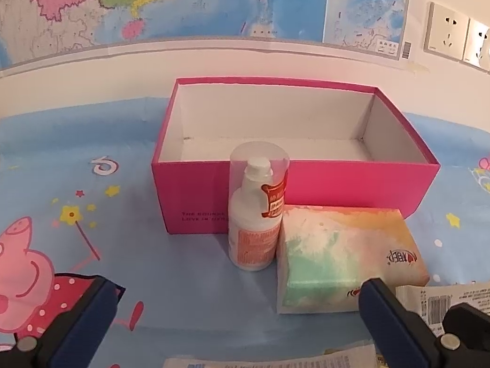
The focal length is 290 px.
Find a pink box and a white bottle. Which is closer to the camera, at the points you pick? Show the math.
Pink box: pixel (353, 151), depth ≈ 40.3 cm
White bottle: pixel (254, 211), depth ≈ 21.1 cm
Compare the depths: 21.1 < 40.3
Closer: white bottle
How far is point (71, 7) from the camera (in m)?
0.309
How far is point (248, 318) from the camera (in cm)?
22.6
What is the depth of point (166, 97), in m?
0.414
